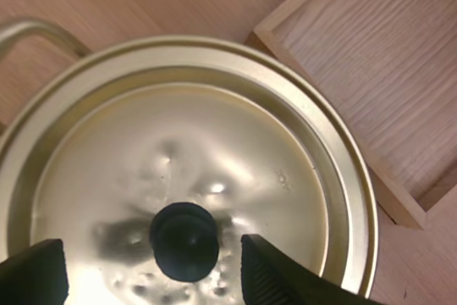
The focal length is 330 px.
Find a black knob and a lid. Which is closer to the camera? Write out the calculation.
Black knob: at (181, 251), depth: about 11.9 cm
Lid: at (158, 122), depth: about 14.1 cm
Depths: 11.9 < 14.1
Closer to the camera: black knob
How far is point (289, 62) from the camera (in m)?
0.194
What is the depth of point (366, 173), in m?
0.146
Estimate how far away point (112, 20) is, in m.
0.209
